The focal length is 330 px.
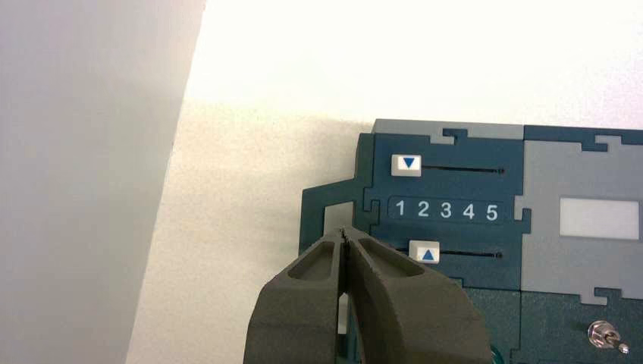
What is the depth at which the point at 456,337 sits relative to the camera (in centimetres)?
6.9

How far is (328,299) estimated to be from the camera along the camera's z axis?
78 millimetres

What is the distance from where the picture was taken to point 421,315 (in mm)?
72

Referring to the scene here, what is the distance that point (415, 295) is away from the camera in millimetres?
78

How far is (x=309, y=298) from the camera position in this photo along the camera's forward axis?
7.8 centimetres

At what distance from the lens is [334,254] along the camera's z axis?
0.107 m

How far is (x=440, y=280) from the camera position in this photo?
8.5cm

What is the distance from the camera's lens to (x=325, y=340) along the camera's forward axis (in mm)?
69

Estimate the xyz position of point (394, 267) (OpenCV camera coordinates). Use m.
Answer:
(0.022, 0.025, 0.098)

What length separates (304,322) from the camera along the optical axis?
0.232 feet
